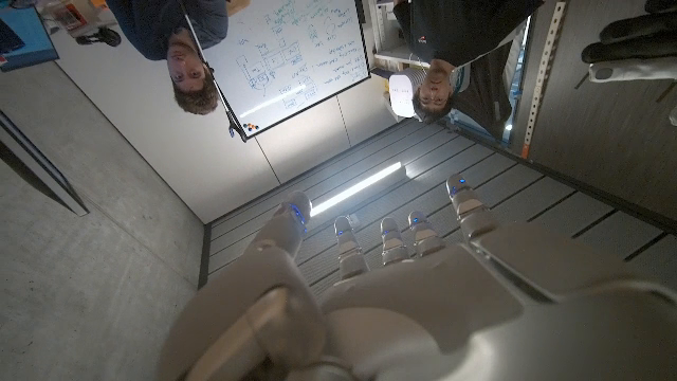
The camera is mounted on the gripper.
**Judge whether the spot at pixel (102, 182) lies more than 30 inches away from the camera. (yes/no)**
yes

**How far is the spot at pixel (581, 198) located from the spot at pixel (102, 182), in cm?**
~299.8 centimeters

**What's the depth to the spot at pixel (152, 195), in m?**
~1.847 meters

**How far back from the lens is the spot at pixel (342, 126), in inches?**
~98.5 inches

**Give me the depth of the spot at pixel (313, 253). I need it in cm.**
~180.8 centimeters

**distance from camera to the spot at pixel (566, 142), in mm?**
~1496 millimeters

